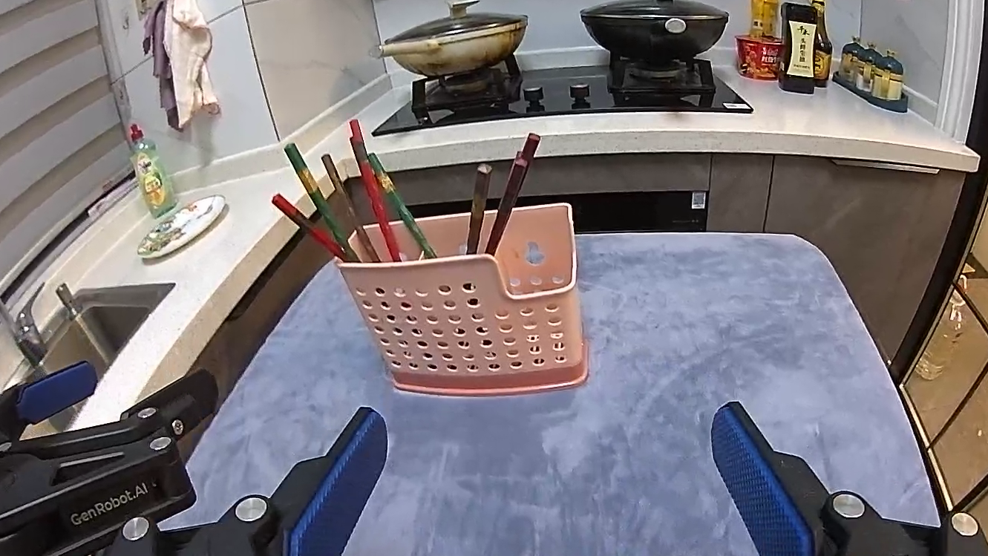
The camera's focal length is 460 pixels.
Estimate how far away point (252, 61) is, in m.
0.658
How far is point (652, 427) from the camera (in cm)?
34.9
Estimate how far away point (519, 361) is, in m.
0.376
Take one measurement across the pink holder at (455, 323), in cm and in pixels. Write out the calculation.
Actual span ≈ 15.6 cm
Edges: (452, 215), (471, 394)
Span in the image = √((471 − 452)² + (394 − 215)²) = 180 px
